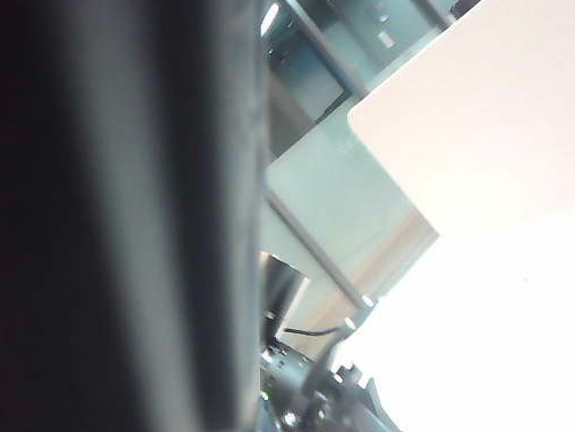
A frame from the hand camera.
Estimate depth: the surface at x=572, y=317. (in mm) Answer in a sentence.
The surface at x=572, y=317 appears at a camera distance of 610 mm.
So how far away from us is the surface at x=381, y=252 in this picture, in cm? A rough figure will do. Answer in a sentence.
The surface at x=381, y=252 is at a depth of 318 cm.
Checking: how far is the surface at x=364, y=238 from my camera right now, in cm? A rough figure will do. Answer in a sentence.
From the lens, the surface at x=364, y=238 is about 319 cm away.
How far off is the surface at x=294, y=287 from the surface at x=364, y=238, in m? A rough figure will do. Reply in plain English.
Straight-line distance, the surface at x=364, y=238 to the surface at x=294, y=287: 2.79 m.
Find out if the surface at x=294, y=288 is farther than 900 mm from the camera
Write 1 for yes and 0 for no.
0
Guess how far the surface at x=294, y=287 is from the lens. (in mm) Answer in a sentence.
The estimated depth of the surface at x=294, y=287 from the camera is 442 mm.
